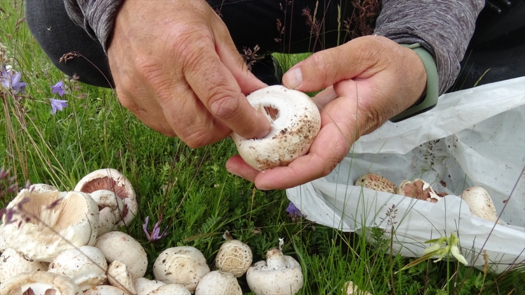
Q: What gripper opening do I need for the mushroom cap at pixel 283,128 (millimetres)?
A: about 59mm
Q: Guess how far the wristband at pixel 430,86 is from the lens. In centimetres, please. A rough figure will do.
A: about 38cm
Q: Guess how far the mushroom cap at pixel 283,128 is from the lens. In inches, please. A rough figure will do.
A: about 13in
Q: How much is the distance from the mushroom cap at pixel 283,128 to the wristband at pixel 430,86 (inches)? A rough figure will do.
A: about 5in
